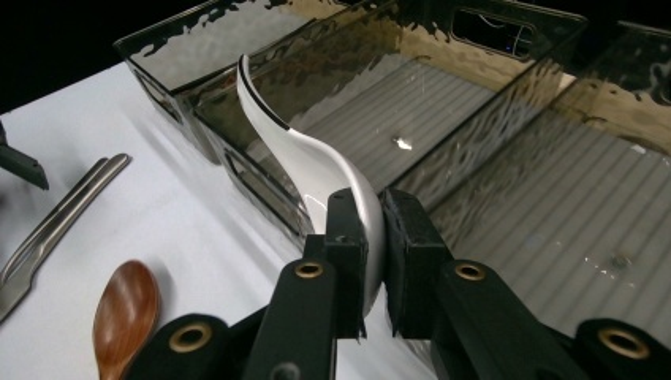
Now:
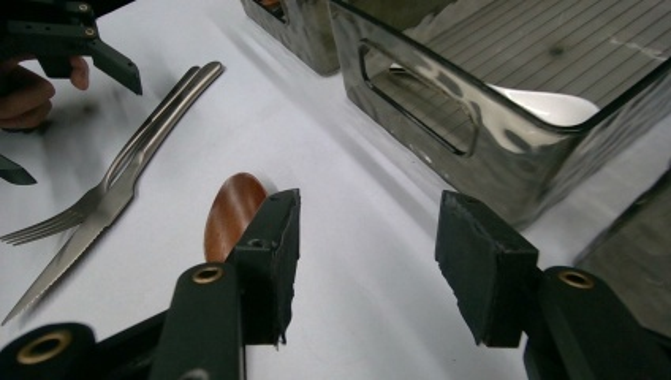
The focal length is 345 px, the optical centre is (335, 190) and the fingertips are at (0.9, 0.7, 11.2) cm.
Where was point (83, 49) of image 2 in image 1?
out of view
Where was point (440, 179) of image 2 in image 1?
[298, 251]
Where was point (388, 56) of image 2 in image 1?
[241, 164]
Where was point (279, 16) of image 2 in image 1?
[175, 117]
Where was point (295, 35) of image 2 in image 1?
[188, 133]
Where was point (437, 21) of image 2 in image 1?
[308, 116]
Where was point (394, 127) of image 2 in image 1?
[264, 211]
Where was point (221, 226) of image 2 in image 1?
[110, 309]
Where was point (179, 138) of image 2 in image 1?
[83, 226]
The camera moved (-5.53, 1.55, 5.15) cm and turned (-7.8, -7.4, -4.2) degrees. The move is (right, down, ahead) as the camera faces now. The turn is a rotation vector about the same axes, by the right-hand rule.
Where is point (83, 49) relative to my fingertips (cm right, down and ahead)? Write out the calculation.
Match in image 1: out of view, so can't triangulate
Depth ≈ 24.2 cm
Right of the camera ≈ -17.9 cm
Down from the camera ≈ -10.0 cm
Offset = (right, down, depth) - fingertips = (-17.9, -10.0, 24.2) - (0.9, 0.7, 11.2) = (-18.8, -10.7, 13.0) cm
Between the fingers? no
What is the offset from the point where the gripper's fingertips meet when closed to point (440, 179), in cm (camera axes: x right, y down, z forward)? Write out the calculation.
Match in image 1: (298, 251)
Lens distortion: small
Without the rotation = (298, 251) rotated by (7.8, 7.4, 4.2) degrees = (340, 202)
Parallax in x = 340 - 440 = -100 px
Pixels from centre = 340 - 335 = 5 px
Depth = (focal length * move right - pixels from centre * move ahead) / parallax = (345 * (-5.53) - 5 * 5.15) / (-100) = (-1907.85 - 25.75) / (-100) = -1933.6 / (-100) = 19.3 cm
Right of the camera = (x - centre x) * depth / focal length = (440 - 335) * 19.3 / 345 = 5.9 cm
Down from the camera = (y - centre y) * depth / focal length = (179 - 190) * 19.3 / 345 = -0.6 cm
Offset = (right, down, depth) - fingertips = (5.9, -0.6, 19.3) - (0.9, 0.7, 11.2) = (5.0, -1.3, 8.1) cm
Between the fingers? no
